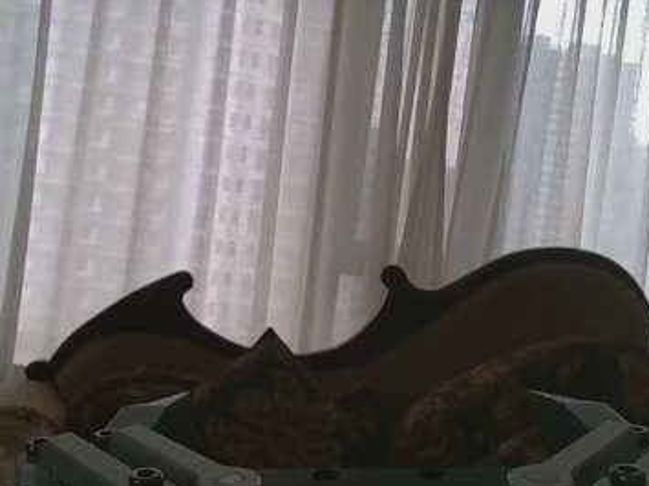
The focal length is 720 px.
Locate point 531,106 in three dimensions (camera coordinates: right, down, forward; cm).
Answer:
(75.0, -49.7, 260.0)

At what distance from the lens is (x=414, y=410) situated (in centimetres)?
168.5

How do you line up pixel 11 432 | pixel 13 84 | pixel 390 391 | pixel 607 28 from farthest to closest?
pixel 607 28
pixel 13 84
pixel 390 391
pixel 11 432

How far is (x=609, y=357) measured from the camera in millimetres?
1722

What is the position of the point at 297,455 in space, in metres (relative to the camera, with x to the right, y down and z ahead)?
(-0.055, 0.428, 1.451)

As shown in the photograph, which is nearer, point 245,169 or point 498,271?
point 498,271

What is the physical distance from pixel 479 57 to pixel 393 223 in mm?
674

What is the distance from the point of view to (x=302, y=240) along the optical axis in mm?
2441

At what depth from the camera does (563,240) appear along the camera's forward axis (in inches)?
103.91

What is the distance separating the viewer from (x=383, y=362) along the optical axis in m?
1.869

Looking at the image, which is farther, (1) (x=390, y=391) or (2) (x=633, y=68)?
(2) (x=633, y=68)

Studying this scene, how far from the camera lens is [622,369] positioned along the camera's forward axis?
1.716m

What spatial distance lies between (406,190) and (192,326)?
1.028 meters

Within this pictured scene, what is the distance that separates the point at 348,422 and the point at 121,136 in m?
1.270

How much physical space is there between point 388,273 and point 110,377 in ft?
2.455

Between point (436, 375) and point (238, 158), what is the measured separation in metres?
1.019

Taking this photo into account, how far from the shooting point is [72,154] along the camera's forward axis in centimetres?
229.3

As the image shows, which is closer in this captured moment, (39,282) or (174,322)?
(174,322)

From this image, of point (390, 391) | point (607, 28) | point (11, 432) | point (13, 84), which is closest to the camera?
point (11, 432)

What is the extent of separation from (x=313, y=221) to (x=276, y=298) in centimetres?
28.8

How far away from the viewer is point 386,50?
97.11 inches

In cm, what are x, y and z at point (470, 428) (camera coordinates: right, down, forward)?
(33.2, 42.0, 163.3)

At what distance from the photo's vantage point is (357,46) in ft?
8.030
